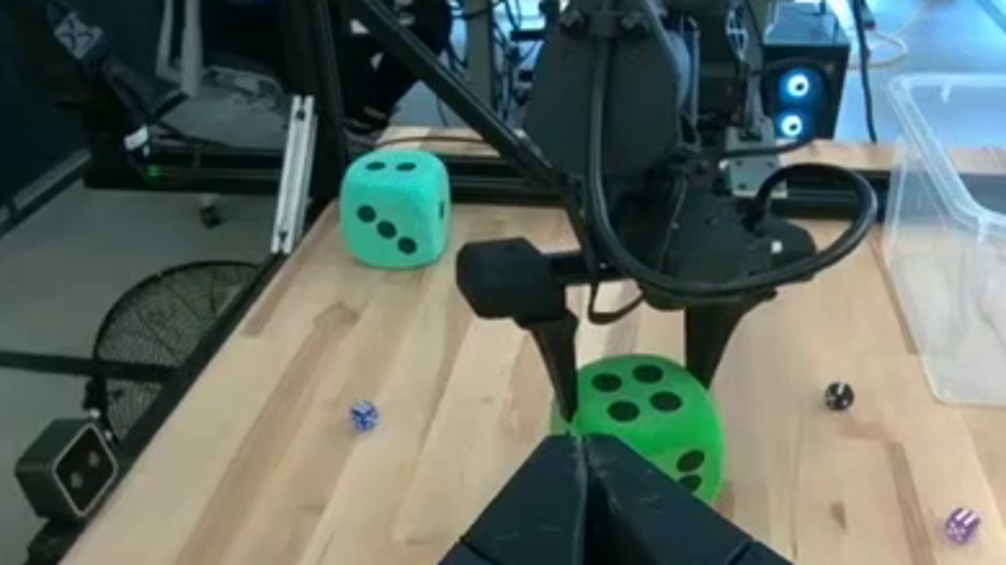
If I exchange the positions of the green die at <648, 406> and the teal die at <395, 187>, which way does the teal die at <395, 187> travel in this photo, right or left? right
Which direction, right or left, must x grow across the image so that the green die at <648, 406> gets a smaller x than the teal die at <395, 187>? left
